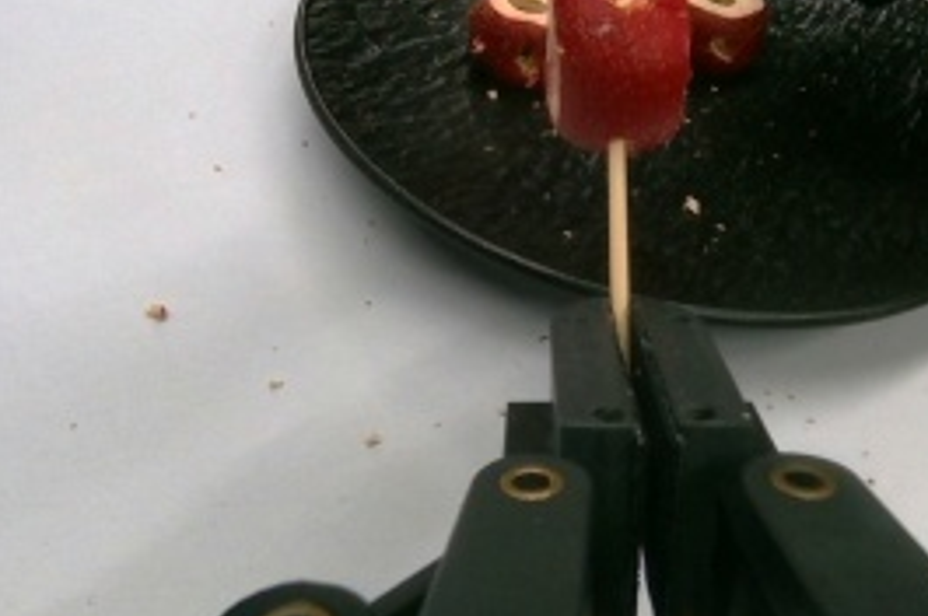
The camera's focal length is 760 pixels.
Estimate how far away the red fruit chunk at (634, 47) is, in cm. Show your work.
True size: about 1.7 cm
Edge pixels: (548, 47), (688, 47)
Size in pixels = 688 - 548 = 140 px
Depth = focal length * true size / size in pixels = 760 * 1.7 / 140 = 9.2 cm
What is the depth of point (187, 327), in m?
0.162
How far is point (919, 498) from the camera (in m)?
0.159
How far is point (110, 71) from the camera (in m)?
0.212
